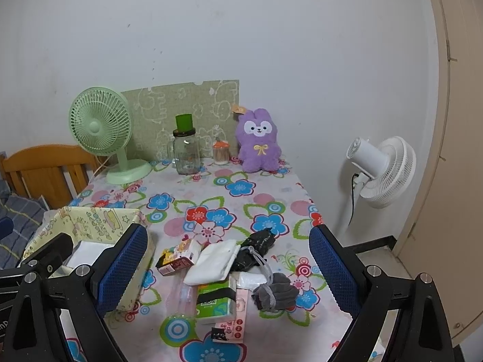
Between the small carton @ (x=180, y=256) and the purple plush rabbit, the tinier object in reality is the small carton.
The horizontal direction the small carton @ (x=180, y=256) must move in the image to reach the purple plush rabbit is right.
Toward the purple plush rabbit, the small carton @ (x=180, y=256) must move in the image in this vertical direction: up.
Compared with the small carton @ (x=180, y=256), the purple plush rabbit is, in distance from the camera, farther.
